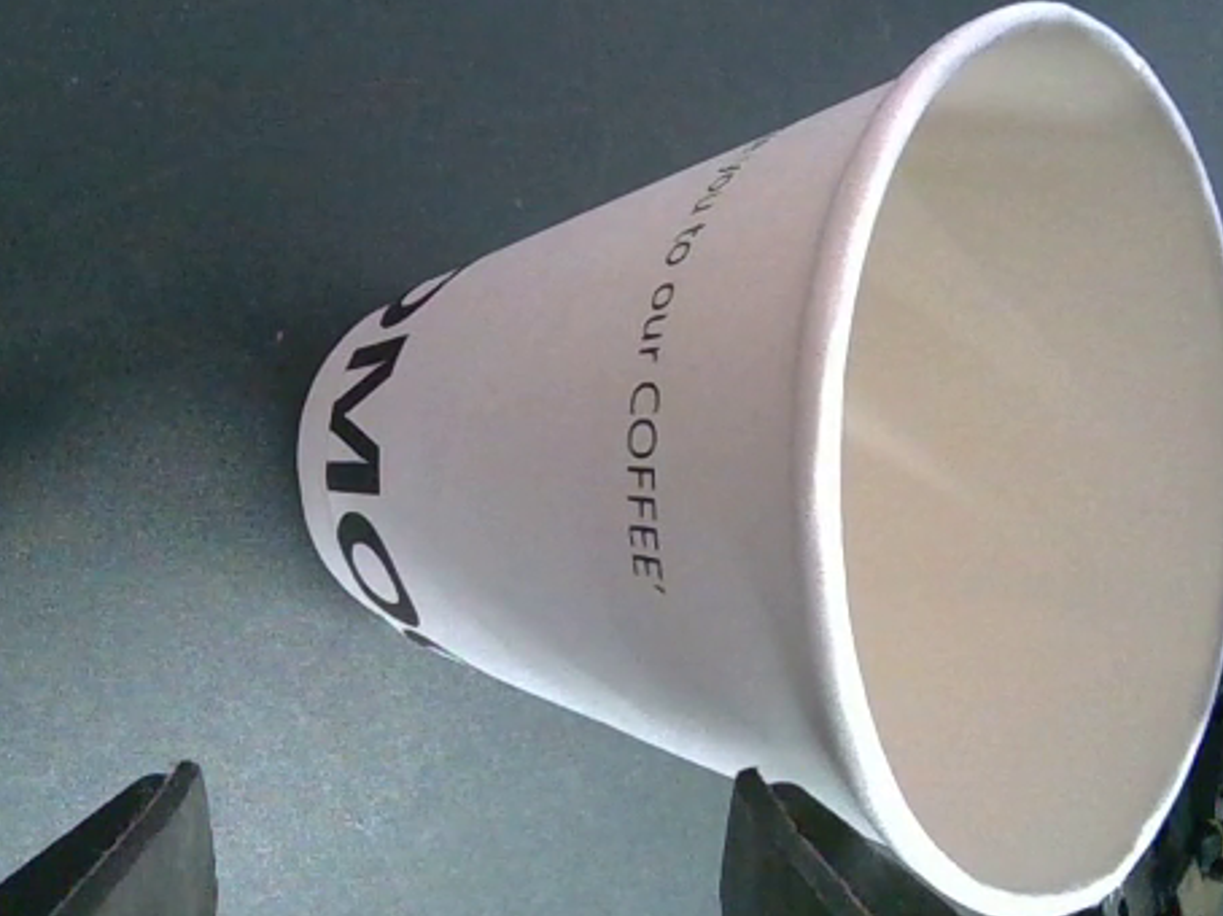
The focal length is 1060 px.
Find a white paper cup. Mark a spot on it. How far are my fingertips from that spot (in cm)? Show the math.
Where the fingertips would meet: at (470, 836), depth ~ 9.6 cm
White paper cup: at (817, 464), depth ~ 7.9 cm
Forward = object depth - fingertip depth = 7.9 - 9.6 = -1.7 cm
Right of the fingertips ~ 2.6 cm
Down from the fingertips ~ -3.4 cm
Total distance = sqrt(forward**2 + right**2 + down**2) = sqrt((-1.7)**2 + 2.6**2 + (-3.4)**2) = 4.6 cm
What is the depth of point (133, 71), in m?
0.159
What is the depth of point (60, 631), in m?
0.153
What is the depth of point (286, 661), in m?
0.175
